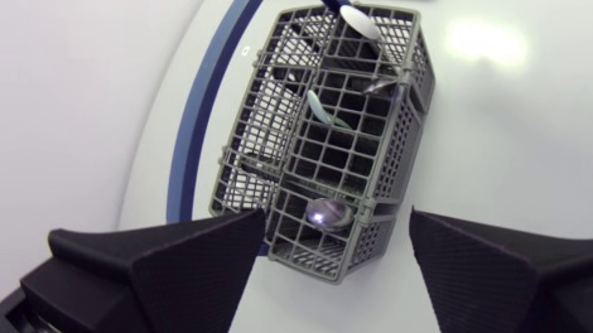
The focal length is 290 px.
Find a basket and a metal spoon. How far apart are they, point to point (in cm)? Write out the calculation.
Basket: pixel (326, 126), depth: about 21.7 cm
Metal spoon: pixel (326, 211), depth: about 18.6 cm
Offset in the image plane: about 5.8 cm
Depth offset = 21.7 - 18.6 = 3.1 cm
Total distance = sqrt(offset in the image plane^2 + depth offset^2) = sqrt(5.8^2 + 3.1^2) = 6.6 cm
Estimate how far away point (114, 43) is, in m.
0.446
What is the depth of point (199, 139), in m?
0.138
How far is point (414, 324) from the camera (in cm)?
25.6
